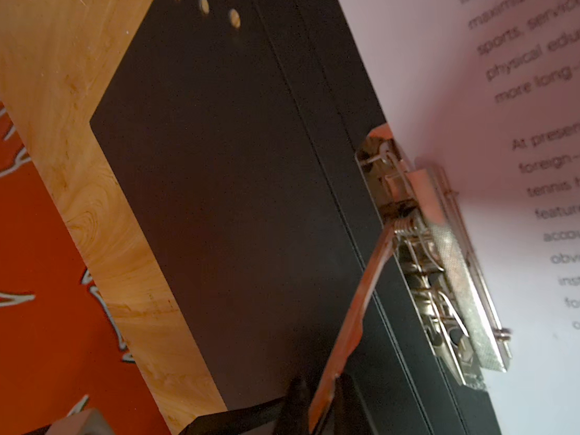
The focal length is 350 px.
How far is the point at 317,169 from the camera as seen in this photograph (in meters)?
0.148

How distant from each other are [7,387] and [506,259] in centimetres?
66.3

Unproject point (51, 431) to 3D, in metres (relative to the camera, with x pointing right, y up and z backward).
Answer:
(-0.115, -0.097, -0.191)

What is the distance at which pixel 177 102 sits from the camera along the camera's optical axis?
0.205 m

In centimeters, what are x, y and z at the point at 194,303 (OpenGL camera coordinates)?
(-7.8, -6.6, -30.7)

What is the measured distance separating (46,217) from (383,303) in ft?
2.017

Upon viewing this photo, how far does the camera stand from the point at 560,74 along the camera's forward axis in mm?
78

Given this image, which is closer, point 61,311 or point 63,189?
point 63,189

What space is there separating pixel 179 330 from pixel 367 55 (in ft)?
1.070

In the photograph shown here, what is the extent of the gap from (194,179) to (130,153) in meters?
0.087

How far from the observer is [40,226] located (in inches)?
23.23

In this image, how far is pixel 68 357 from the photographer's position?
1.922 ft

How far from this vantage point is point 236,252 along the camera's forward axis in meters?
0.223

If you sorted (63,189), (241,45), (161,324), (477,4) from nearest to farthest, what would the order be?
(477,4) → (241,45) → (161,324) → (63,189)

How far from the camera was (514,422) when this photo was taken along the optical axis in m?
0.126

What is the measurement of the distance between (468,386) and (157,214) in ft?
0.793

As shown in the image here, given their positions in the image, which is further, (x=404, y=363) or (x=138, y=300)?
(x=138, y=300)

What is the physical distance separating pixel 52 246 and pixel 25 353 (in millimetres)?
147

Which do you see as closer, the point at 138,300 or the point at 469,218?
the point at 469,218

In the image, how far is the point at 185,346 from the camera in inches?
14.70

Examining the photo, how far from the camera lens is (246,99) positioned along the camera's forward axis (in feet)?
0.533

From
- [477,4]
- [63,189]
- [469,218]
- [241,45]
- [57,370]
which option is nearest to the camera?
[477,4]

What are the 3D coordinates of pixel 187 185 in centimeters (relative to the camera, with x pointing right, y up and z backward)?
(-6.5, 2.0, -23.6)
